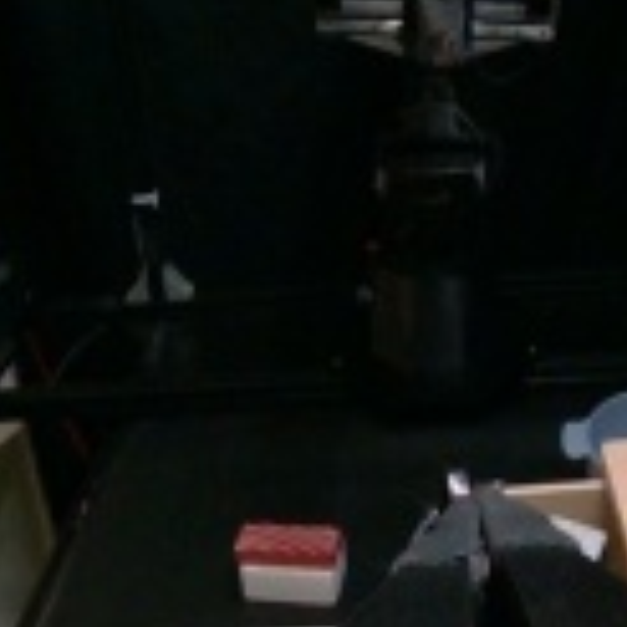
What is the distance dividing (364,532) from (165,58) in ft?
1.57

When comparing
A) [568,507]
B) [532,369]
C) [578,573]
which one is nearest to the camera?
[578,573]

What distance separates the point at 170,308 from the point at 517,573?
0.83 m

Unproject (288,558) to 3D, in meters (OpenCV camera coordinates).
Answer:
(-0.017, 0.129, 0.559)

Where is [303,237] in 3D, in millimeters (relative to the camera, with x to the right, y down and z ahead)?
(-9, -63, 934)

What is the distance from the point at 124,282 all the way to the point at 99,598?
433 millimetres

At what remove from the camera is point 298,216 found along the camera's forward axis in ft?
3.05

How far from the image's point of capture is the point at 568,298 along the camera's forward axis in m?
0.86

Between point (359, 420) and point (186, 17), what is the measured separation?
0.38m

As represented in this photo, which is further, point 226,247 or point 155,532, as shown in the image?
point 226,247

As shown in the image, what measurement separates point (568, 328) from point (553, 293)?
0.07 m

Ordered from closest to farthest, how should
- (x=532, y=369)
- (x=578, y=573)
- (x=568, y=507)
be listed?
(x=578, y=573) → (x=568, y=507) → (x=532, y=369)

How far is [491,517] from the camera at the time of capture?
0.12 m

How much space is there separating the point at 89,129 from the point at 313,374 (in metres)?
0.34

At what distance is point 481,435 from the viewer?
683mm

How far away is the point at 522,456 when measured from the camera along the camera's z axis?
65.6 centimetres

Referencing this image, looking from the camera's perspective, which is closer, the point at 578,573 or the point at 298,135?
the point at 578,573

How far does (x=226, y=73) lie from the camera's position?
2.951 ft

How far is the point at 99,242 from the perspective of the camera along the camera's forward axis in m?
0.96

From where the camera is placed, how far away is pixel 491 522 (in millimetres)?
121

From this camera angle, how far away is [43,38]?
0.90 meters

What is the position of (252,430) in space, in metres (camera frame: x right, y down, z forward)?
(-0.053, 0.080, 0.729)
